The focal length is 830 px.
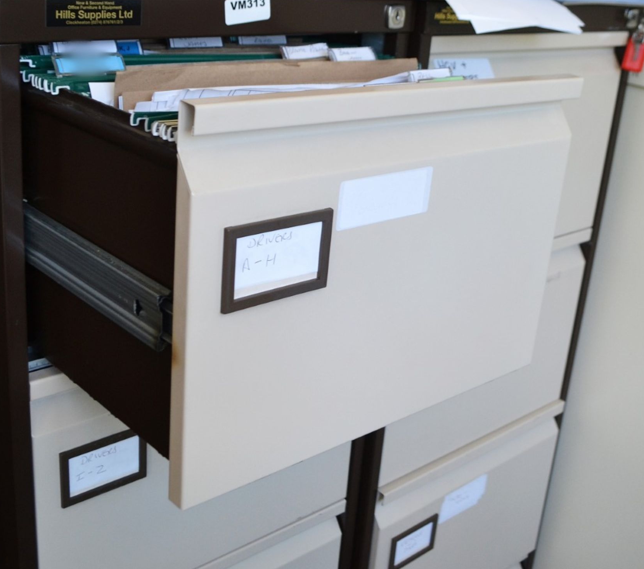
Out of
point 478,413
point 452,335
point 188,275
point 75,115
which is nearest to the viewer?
point 188,275

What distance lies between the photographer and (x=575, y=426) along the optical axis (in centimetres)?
138

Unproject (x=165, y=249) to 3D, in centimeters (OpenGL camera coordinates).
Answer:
(-10, 2, -53)

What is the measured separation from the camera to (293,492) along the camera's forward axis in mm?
972

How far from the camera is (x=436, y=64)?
88 centimetres

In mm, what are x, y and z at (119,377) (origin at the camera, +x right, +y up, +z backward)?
(-155, -71, -634)

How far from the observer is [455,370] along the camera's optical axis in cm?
72

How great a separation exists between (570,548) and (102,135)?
118 centimetres

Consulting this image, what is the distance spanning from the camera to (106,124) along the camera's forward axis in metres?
0.56

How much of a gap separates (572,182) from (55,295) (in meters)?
0.75

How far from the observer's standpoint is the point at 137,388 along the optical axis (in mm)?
611

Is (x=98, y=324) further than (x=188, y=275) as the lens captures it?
Yes

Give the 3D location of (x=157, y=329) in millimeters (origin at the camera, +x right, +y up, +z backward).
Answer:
(-108, -30, -546)

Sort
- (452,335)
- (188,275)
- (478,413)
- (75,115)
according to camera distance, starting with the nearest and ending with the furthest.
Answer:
(188,275)
(75,115)
(452,335)
(478,413)

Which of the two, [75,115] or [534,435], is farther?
[534,435]

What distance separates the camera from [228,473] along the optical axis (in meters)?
0.57

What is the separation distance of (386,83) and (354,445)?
499 millimetres

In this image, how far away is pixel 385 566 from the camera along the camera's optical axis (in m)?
1.16

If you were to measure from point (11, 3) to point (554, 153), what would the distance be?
434 mm

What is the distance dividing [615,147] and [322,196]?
817mm

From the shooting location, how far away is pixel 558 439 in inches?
55.7

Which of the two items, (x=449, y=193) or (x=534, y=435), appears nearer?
(x=449, y=193)

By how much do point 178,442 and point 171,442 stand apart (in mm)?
10
